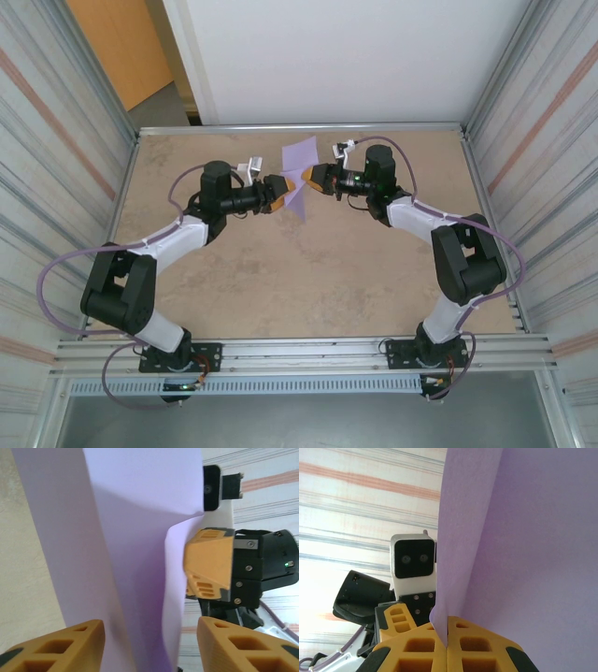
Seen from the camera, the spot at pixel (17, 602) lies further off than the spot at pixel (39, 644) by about 0.170 meters.
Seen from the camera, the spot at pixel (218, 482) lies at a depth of 0.168 meters.
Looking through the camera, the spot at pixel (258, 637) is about 0.068 meters away.
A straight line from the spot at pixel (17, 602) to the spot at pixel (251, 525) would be 0.687 meters long.
